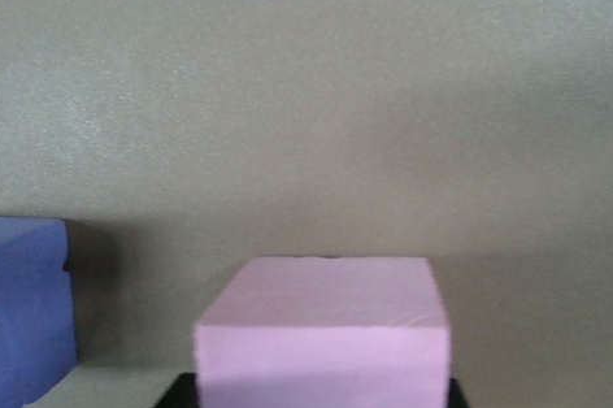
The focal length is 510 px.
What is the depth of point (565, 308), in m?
0.18
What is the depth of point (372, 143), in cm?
17.0
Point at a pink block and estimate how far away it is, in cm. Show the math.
Location: (324, 352)
Opposite edges: (200, 392), (444, 392)
Span in the image = 444 - 200 = 244 px
Actual span ≈ 5.9 cm
Depth = focal length × actual span / span in the image = 510 × 5.9 / 244 = 12.3 cm
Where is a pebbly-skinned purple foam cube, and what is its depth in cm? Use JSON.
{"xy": [3, 348], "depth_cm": 15.3}
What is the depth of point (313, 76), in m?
0.17
